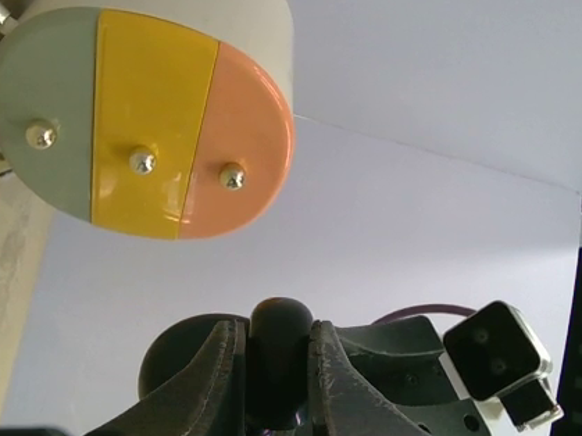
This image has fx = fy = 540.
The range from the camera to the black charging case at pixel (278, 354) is 0.133 meters.
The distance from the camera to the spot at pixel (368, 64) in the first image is 0.729 meters.
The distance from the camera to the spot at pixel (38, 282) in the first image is 0.771 meters.
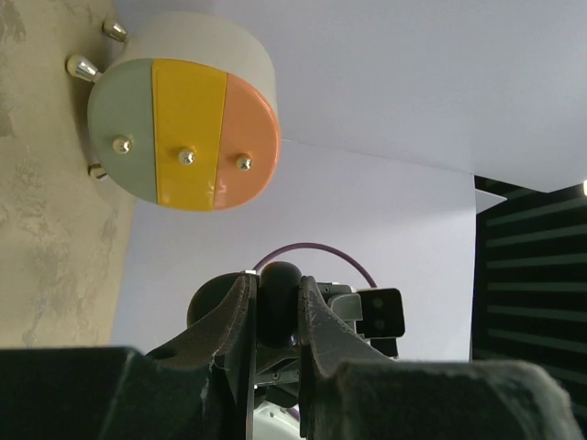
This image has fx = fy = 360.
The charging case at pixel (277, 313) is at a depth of 0.138 meters.
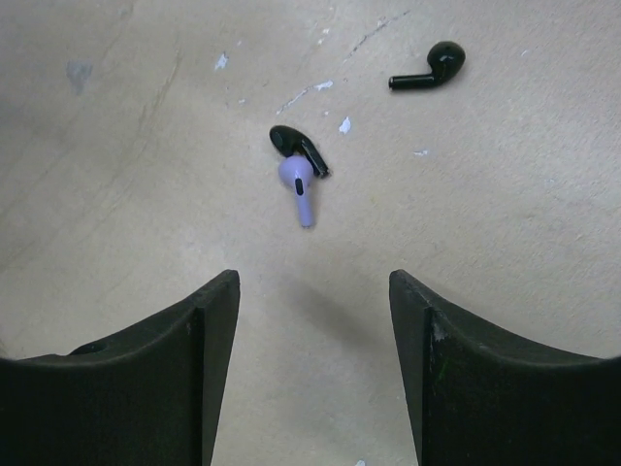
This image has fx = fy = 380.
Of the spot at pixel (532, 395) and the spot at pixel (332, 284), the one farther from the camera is the spot at pixel (332, 284).
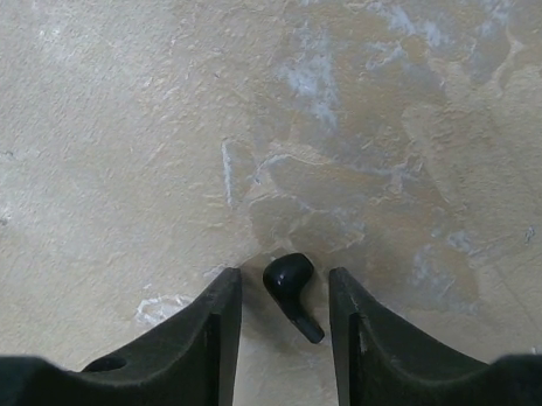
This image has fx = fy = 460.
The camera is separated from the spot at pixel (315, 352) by 0.157 meters.
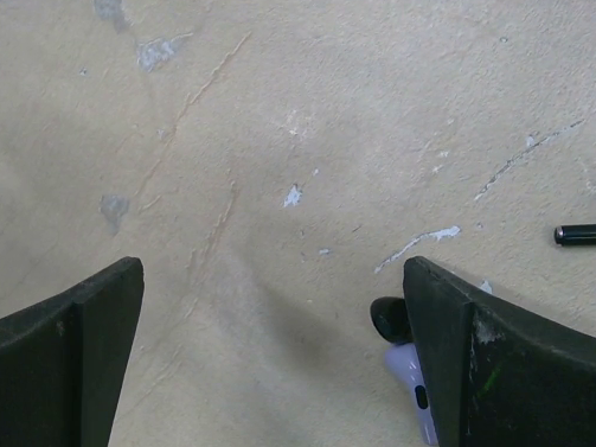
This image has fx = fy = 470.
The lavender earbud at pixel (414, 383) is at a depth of 0.151 meters.
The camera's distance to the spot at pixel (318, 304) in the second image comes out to 0.109 meters.
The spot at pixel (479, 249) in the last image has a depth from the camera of 0.148 meters.
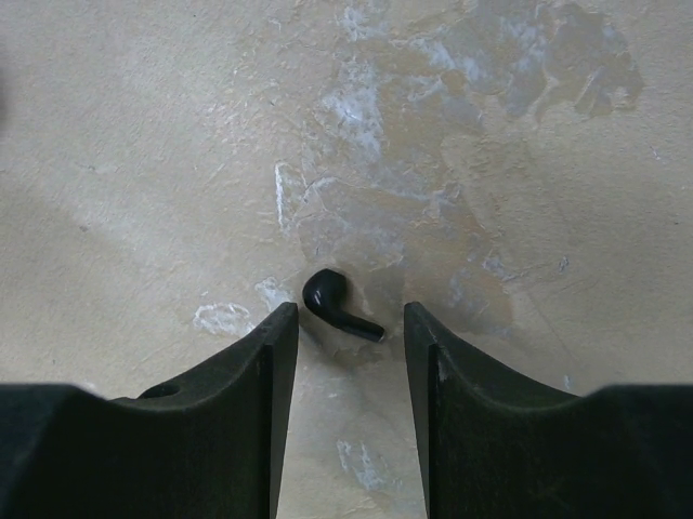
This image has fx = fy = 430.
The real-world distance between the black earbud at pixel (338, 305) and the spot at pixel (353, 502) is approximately 0.084 meters.
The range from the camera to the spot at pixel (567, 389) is 0.155 meters.
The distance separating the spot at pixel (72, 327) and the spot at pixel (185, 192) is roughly 0.072 meters.
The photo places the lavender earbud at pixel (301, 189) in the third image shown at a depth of 0.175 meters.
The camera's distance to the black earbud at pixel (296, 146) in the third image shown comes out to 0.176 meters.
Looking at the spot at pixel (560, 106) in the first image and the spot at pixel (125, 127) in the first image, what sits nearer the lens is the spot at pixel (125, 127) in the first image.
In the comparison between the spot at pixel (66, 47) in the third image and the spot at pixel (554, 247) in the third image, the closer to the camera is the spot at pixel (554, 247) in the third image.
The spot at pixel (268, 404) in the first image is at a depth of 0.131 meters.
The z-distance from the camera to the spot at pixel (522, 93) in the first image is 0.728 meters.
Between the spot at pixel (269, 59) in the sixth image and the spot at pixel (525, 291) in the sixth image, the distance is 0.118 meters.
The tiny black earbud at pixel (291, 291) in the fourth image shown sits 0.148 meters from the camera.
